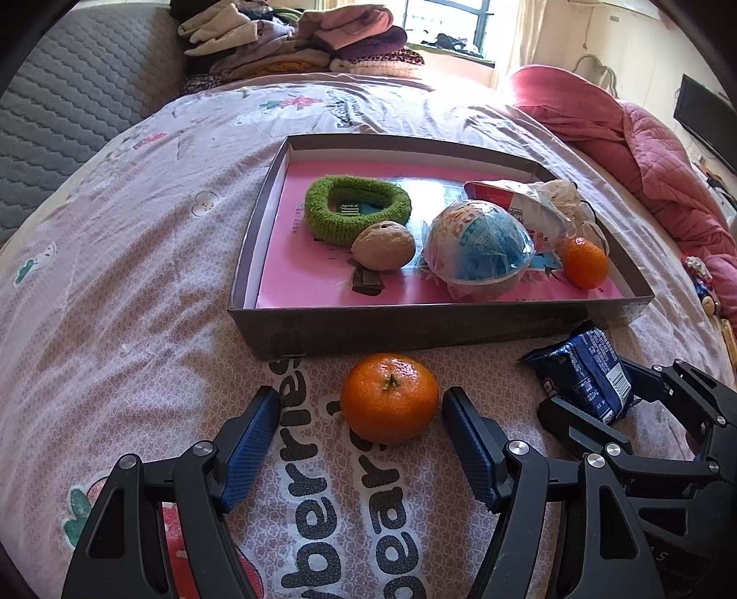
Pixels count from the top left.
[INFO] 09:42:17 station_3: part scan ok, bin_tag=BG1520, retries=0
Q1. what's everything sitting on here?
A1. It's all on a bed covered with a pale printed sheet.

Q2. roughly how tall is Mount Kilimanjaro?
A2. about 5,895 metres

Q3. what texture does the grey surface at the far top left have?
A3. quilted, with stitched lines

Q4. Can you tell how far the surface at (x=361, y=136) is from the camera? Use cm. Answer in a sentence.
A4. The distance from the camera to the surface at (x=361, y=136) comes out to 25.2 centimeters.

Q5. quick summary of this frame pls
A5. A black two-jaw gripper is positioned around an orange citrus fruit, with a shallow pink-lined tray of small items behind it and folded fabrics in the background.

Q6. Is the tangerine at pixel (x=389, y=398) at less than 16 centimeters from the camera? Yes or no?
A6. yes

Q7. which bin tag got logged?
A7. The logged bin tag is BG1520.

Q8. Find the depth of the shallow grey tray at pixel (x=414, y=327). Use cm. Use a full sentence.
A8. The estimated depth of the shallow grey tray at pixel (x=414, y=327) from the camera is 12.4 centimeters.

